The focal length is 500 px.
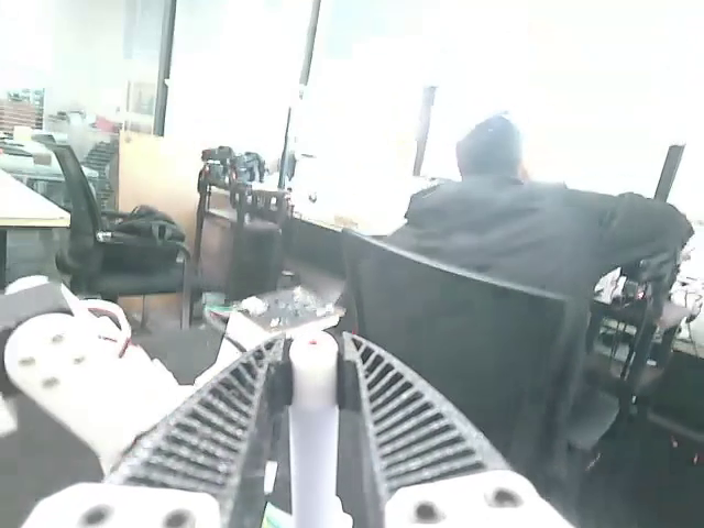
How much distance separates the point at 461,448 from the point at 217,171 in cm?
225.6

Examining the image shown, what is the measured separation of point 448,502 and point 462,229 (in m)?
0.888

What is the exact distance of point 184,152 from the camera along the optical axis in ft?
7.865

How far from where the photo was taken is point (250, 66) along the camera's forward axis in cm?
319.5

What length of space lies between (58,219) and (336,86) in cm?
207.6

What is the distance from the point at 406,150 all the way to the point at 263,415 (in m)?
2.851

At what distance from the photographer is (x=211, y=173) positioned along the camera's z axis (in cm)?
222.5

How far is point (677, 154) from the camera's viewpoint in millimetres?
1456

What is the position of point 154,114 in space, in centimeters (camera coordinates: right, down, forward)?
(-118.6, -89.5, 311.6)

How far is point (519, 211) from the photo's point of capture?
0.885 meters

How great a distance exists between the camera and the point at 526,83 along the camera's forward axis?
2.402m

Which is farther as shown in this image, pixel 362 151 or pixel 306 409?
pixel 362 151

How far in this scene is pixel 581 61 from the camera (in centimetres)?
223.8

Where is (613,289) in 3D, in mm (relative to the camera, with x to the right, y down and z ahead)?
(687, 79, 1286)

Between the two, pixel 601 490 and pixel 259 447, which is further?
pixel 601 490

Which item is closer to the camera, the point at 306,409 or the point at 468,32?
the point at 306,409

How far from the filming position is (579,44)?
2243 millimetres

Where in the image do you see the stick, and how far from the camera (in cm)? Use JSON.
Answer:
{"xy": [310, 440], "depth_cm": 12.9}
